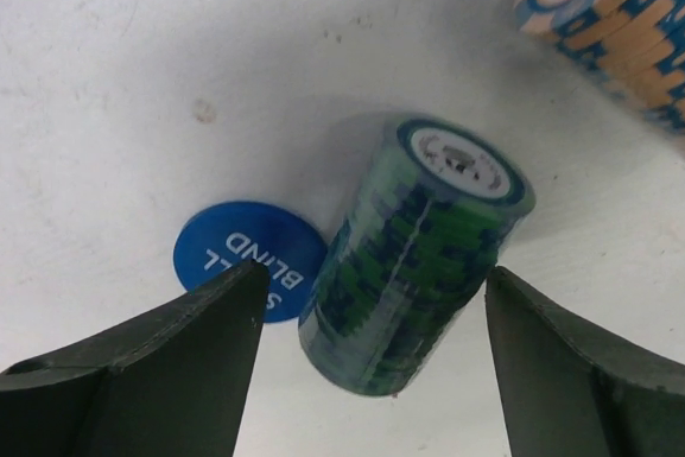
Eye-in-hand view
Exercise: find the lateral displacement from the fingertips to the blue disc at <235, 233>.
Left by 4.2 cm.
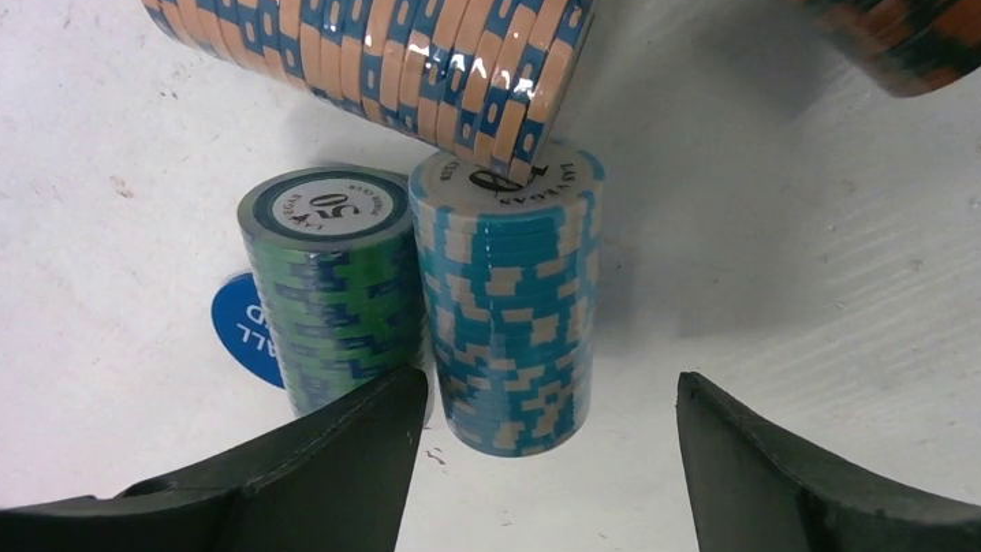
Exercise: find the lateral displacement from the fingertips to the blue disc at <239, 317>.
Left by 10.0 cm.
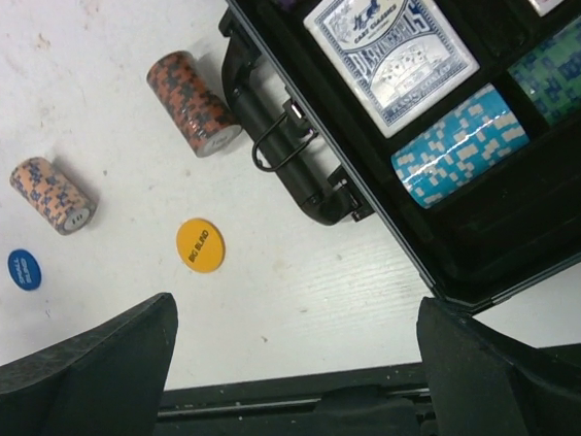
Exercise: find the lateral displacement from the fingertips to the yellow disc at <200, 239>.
Left by 8.7 cm.
